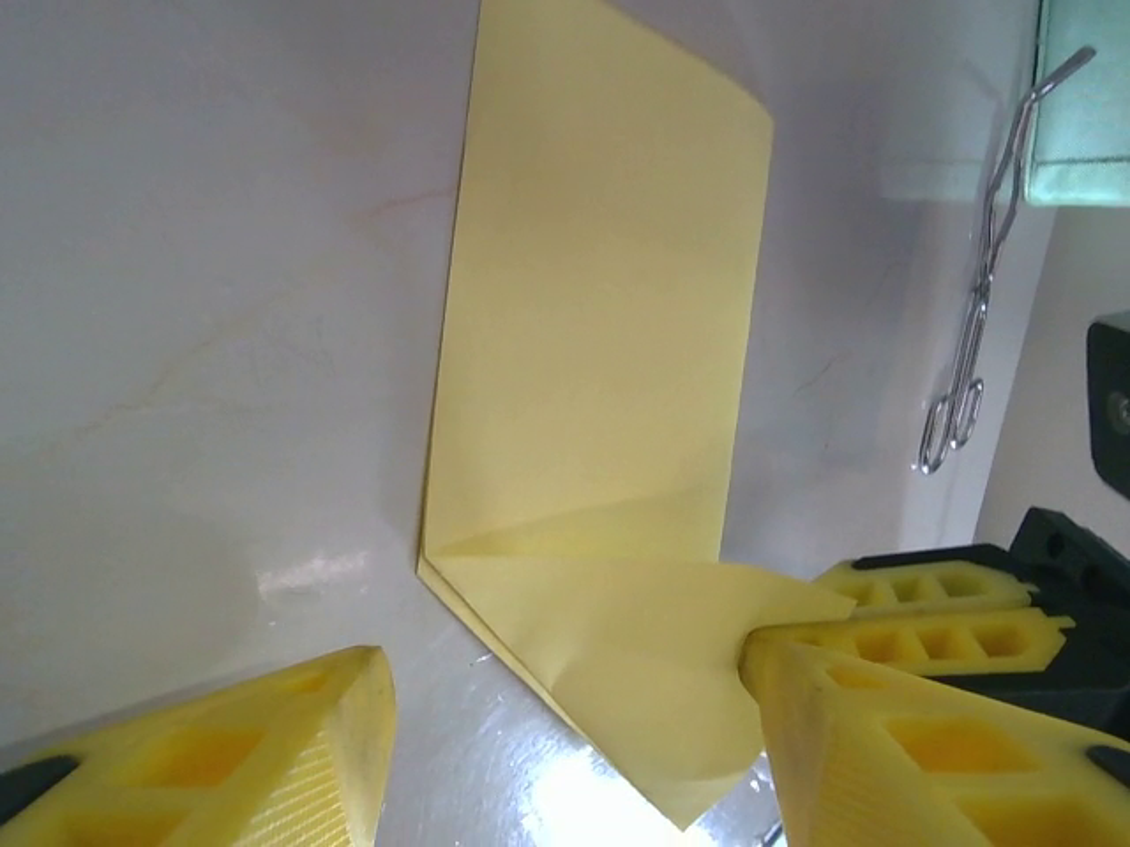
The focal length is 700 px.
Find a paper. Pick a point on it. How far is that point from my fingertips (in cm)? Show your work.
Where the fingertips would meet: at (577, 680), depth ≈ 9.4 cm
Paper: at (618, 157), depth ≈ 13.4 cm
Forward = object depth - fingertip depth = 13.4 - 9.4 = 4.0 cm
Right of the fingertips ≈ 0.9 cm
Down from the fingertips ≈ -8.6 cm
Total distance = √(forward² + right² + down²) = √(4.0² + 0.9² + (-8.6)²) = 9.5 cm
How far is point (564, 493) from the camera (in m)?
0.15
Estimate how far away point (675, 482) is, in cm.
18.1
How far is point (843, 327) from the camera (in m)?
0.25
